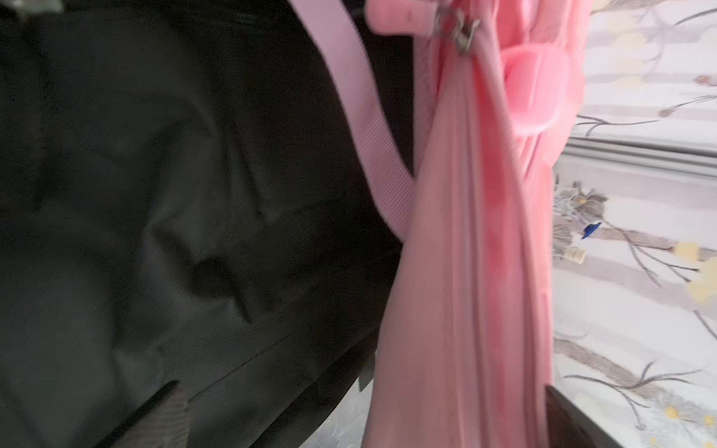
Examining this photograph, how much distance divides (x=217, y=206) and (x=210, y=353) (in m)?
0.065

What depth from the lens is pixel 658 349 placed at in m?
0.599

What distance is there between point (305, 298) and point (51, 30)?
14.2 centimetres

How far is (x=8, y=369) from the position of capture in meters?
0.101

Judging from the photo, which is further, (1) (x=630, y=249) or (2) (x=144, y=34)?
(1) (x=630, y=249)

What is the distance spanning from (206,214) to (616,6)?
21.90 inches

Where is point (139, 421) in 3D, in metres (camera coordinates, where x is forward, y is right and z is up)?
(0.076, -0.050, -0.042)

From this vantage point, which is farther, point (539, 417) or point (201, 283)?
point (201, 283)

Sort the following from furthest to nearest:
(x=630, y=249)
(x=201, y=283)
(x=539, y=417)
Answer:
(x=630, y=249), (x=201, y=283), (x=539, y=417)

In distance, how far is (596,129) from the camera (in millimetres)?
673

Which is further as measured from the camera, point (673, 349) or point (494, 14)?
point (673, 349)

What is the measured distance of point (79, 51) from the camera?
3.46 inches

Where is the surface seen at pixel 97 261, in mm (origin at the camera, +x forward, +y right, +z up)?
(105, -82, -11)

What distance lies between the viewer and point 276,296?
0.557 ft

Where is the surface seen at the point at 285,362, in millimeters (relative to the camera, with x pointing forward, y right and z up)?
(185, -41, -73)

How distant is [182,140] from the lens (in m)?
0.112

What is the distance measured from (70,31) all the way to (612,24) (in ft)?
1.953

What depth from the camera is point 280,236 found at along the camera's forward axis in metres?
0.165

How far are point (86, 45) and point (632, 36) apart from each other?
0.617 metres

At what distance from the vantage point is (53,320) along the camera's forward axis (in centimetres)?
10.4

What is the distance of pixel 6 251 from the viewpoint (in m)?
0.092

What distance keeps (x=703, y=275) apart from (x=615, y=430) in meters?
0.323

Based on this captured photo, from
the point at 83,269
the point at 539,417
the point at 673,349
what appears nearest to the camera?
the point at 539,417
